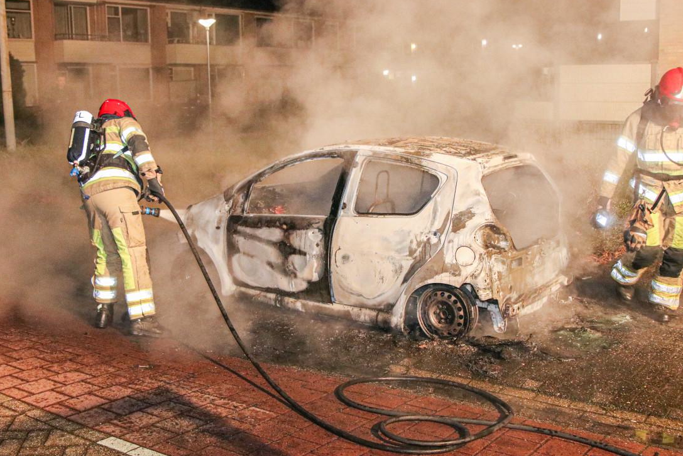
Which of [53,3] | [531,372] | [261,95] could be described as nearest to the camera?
[531,372]

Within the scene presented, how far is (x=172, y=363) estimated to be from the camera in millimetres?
5257

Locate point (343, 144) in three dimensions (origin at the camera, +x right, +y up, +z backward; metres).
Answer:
(0.01, 0.65, -5.97)

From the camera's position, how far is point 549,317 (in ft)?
20.1

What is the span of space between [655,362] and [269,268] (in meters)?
2.96

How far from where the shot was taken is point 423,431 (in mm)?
4118

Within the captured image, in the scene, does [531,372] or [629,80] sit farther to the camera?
[629,80]

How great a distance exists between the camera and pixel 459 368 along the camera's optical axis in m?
5.08

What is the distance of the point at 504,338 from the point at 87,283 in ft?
14.0

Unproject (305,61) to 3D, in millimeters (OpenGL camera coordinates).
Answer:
(-436, 2020, -9237)

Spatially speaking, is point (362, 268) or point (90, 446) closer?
point (90, 446)

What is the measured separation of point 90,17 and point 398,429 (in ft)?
113

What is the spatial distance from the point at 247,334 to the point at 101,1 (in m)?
31.8

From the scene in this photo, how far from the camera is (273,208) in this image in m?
6.71

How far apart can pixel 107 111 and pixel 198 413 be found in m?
2.80

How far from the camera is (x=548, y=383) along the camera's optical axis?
4.78m

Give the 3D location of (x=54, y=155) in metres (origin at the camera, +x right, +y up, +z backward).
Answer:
(-5.67, 1.44, -14.98)

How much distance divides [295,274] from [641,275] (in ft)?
10.1

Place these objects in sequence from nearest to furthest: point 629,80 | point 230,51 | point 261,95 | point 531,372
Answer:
point 531,372
point 261,95
point 230,51
point 629,80

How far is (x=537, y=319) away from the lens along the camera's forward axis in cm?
608

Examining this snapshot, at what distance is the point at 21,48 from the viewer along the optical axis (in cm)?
3395

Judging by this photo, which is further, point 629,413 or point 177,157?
point 177,157

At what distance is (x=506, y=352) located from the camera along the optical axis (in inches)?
207
